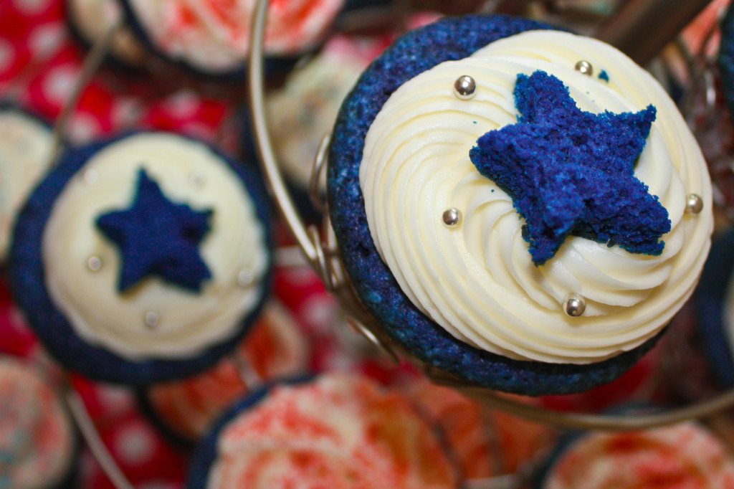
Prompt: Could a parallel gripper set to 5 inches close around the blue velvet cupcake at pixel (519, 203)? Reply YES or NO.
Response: YES

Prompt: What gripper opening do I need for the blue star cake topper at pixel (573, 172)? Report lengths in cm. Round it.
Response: 4

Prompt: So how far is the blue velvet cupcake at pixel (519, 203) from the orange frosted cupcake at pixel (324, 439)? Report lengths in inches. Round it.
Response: 5

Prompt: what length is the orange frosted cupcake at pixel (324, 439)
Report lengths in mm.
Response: 62

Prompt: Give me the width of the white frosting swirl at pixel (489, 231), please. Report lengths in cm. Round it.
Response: 6

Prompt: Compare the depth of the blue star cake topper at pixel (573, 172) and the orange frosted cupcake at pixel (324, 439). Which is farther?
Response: orange frosted cupcake

